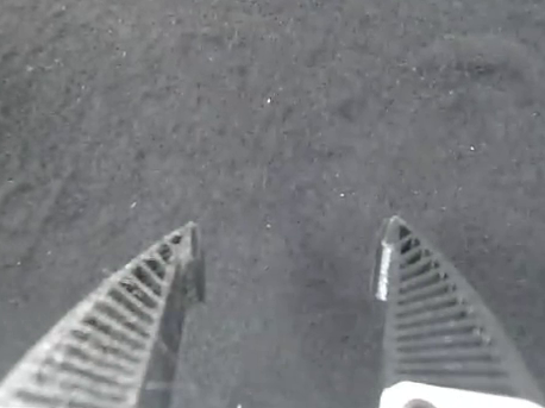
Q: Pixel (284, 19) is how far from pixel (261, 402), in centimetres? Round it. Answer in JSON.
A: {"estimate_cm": 12}
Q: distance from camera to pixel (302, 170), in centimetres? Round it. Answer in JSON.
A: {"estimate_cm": 17}
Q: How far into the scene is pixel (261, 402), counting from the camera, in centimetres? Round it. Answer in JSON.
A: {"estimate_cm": 16}
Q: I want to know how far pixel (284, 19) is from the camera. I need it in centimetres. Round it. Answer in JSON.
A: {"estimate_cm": 18}
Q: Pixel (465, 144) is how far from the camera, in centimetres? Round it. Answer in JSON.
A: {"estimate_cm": 17}
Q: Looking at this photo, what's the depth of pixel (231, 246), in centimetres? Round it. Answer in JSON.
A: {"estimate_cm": 16}
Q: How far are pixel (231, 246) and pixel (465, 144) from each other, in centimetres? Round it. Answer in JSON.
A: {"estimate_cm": 8}
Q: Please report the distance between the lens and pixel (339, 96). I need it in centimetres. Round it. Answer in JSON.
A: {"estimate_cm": 17}
